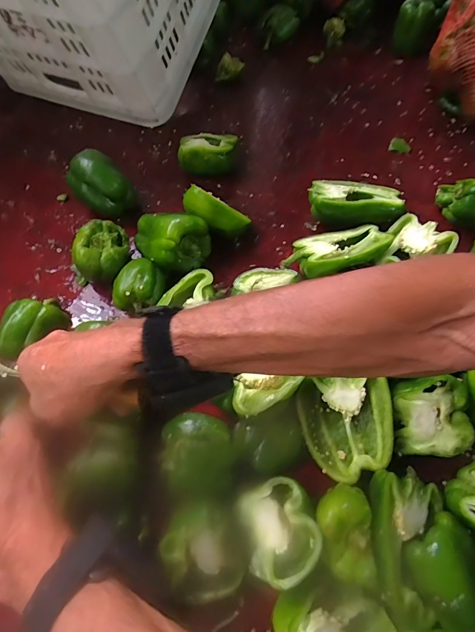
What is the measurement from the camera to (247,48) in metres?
0.71

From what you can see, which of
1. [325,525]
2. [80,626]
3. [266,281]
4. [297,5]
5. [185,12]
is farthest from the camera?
[297,5]

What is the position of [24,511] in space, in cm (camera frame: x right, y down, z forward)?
(-15.4, 14.2, 25.8)

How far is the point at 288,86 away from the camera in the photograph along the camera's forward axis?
68.4cm

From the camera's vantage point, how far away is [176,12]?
0.55 m

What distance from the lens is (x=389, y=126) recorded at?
625 mm

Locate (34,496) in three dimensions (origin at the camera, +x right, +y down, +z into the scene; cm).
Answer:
(-15.1, 13.5, 26.6)

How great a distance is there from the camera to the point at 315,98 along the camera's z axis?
63.0 centimetres

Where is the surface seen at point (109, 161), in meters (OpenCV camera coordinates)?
(-0.179, -0.216, 0.500)

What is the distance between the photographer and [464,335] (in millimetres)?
206

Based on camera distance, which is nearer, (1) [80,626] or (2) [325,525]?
(1) [80,626]

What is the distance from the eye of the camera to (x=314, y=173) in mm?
553

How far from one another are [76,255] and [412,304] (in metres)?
0.38

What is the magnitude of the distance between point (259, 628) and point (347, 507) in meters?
0.14

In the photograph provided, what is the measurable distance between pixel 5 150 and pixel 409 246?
0.65m

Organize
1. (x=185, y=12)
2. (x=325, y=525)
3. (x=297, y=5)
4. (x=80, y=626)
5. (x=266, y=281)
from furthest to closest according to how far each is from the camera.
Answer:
1. (x=297, y=5)
2. (x=185, y=12)
3. (x=266, y=281)
4. (x=325, y=525)
5. (x=80, y=626)

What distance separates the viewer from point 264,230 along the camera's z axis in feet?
1.68

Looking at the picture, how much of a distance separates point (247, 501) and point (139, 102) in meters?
0.59

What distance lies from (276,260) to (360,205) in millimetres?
131

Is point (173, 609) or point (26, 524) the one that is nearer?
point (26, 524)

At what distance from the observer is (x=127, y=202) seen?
514 mm

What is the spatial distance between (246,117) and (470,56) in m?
0.36

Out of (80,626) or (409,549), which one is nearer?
(80,626)
